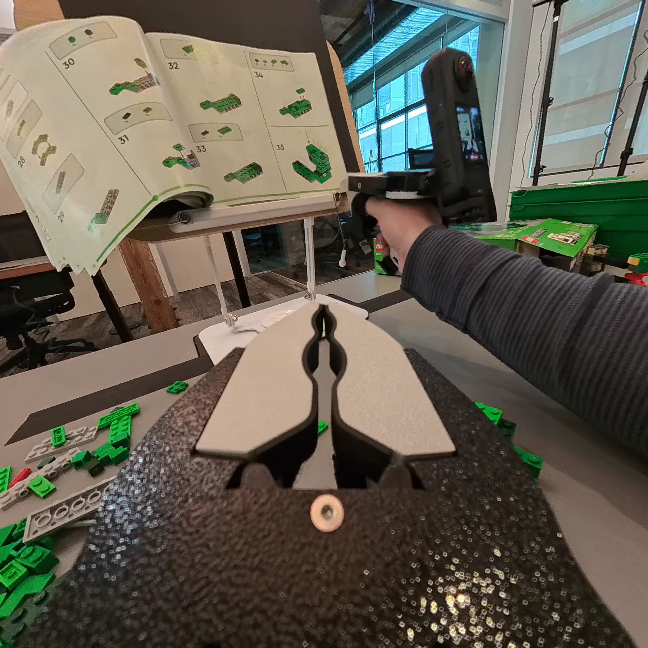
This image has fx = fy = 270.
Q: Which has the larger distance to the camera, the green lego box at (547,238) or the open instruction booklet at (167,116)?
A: the green lego box
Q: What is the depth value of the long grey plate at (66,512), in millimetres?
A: ~163 mm
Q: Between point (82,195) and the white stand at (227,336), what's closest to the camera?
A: point (82,195)
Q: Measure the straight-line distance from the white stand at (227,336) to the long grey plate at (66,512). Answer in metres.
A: ~0.249 m
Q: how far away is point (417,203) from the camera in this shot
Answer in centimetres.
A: ~26.4 cm
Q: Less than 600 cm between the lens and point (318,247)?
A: yes
